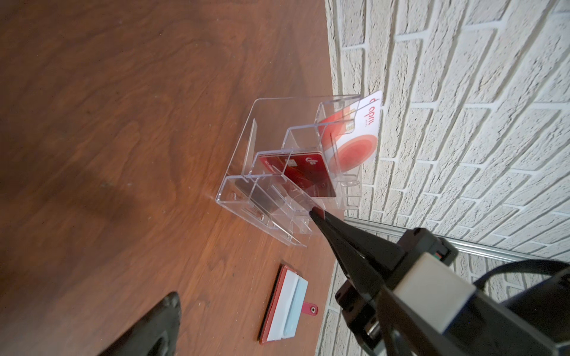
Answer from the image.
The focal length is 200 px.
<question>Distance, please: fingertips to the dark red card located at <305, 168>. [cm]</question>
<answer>10.3</answer>
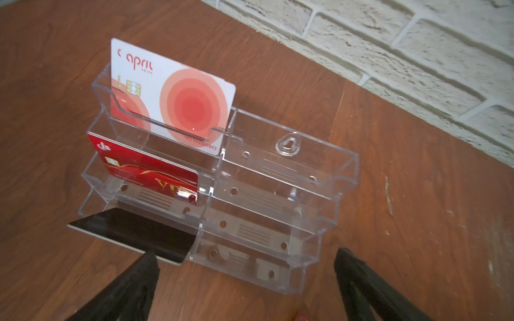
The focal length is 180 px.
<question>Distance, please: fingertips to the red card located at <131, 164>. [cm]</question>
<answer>11.5</answer>
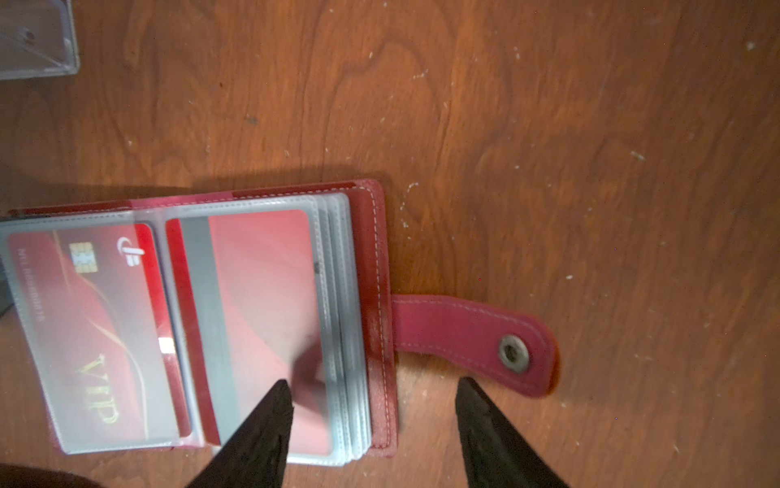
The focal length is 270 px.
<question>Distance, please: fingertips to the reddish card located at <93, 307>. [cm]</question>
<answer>11.0</answer>
